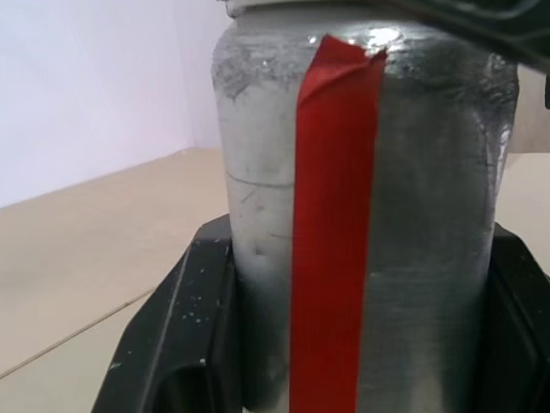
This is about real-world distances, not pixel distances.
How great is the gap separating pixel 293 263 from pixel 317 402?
2.1 centimetres

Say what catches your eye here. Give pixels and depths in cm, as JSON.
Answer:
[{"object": "silvery red-striped jar", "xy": [360, 249], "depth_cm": 6.0}]

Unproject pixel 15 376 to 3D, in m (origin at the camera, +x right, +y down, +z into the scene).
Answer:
(-0.150, 0.099, 0.286)

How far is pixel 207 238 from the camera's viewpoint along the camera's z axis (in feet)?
0.258

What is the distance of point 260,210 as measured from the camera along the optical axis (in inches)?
2.57

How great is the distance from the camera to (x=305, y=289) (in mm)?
62

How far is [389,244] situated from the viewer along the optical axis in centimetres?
6.0

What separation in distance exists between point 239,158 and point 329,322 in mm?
25

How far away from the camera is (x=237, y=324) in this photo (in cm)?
7.4

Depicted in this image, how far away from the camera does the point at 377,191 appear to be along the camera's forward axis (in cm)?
5.8

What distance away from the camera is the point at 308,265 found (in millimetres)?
61

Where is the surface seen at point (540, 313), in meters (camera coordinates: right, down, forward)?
(0.035, 0.014, 0.063)

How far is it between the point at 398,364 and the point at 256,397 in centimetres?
2.4

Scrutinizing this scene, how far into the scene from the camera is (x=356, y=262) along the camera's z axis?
0.061 m

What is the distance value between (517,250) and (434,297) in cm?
2.1
